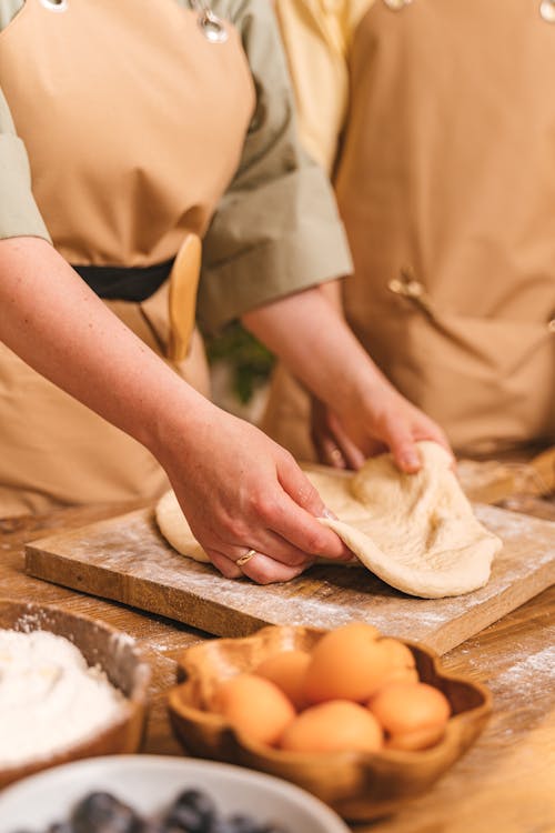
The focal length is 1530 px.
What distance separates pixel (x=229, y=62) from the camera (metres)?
1.475 metres.
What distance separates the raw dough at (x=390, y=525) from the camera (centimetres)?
It's 133.5 centimetres away.
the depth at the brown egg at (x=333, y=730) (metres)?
Around 0.849 metres.
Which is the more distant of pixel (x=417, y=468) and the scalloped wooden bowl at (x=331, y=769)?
Pixel (x=417, y=468) lies farther out.
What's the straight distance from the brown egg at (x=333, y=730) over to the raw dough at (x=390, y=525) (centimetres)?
Roughly 49.6 centimetres.
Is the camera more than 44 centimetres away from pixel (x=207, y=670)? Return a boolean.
true
